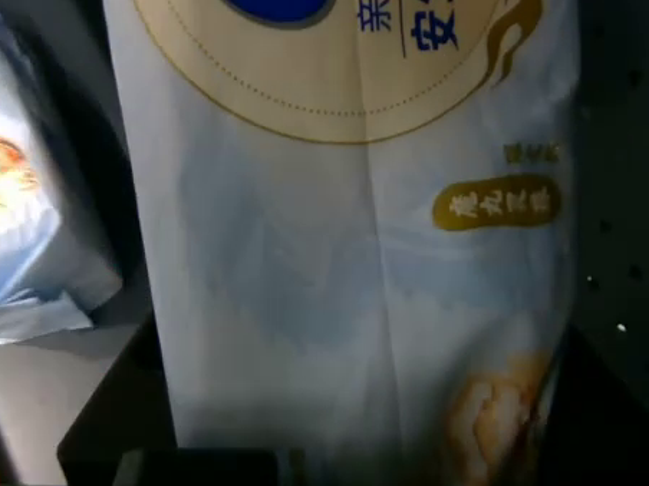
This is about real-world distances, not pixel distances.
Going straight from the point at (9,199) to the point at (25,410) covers 125 millimetres.
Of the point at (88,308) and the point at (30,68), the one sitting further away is the point at (88,308).
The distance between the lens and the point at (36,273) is 171 millimetres.
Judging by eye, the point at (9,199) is 161 millimetres from the camera.
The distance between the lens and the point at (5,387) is 231 millimetres.
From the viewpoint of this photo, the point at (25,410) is 227 millimetres away.
